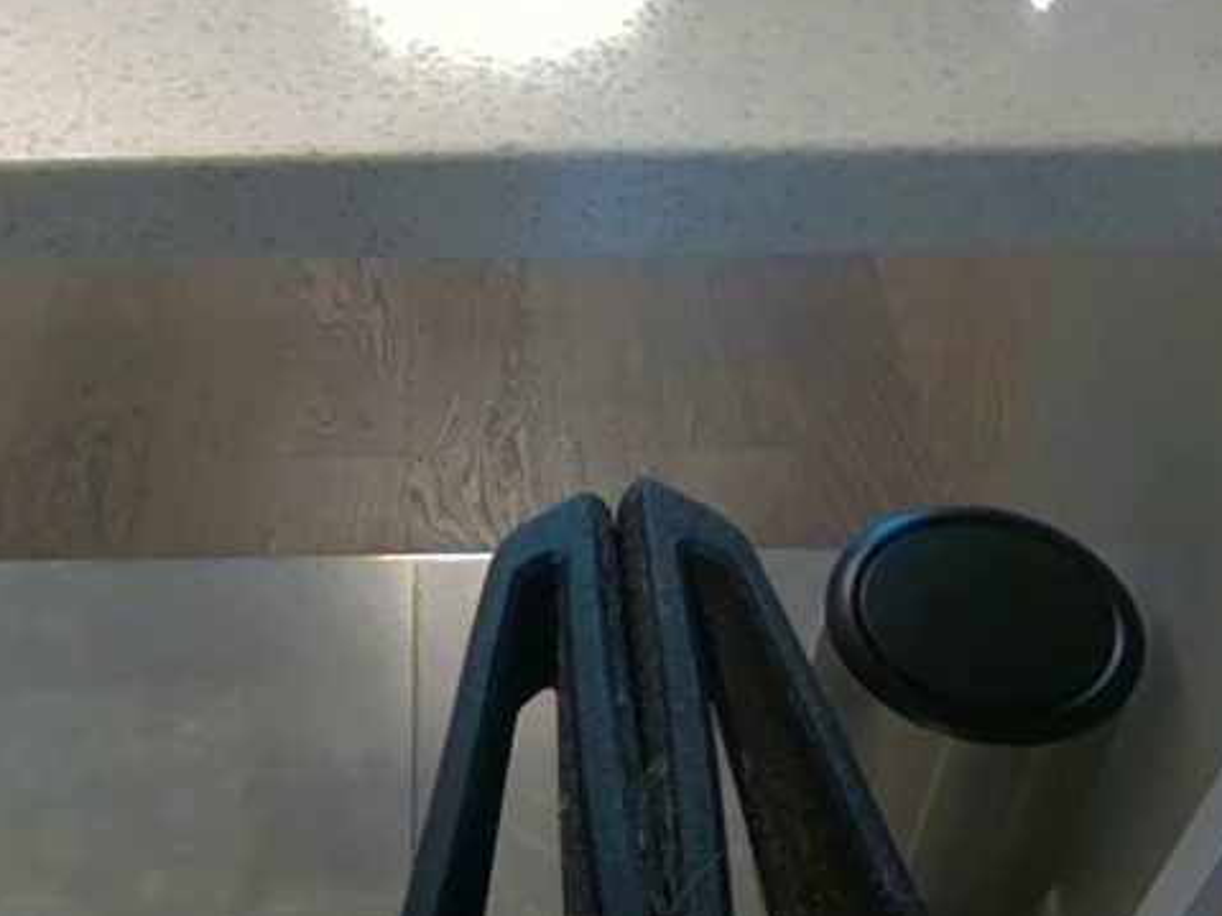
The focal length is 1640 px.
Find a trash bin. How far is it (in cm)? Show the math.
Location: (983, 646)
Edge pixels: (916, 513), (1070, 846)
Size in the image = √((1070 − 916)² + (846 − 513)²) = 367 px
Physical size ≈ 24.3 cm
Distance from the camera = focal length × physical size / size in the image = 1640 × 24.3 / 367 = 108.6 cm
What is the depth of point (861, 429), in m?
1.545
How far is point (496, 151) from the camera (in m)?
0.470
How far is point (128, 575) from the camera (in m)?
1.426
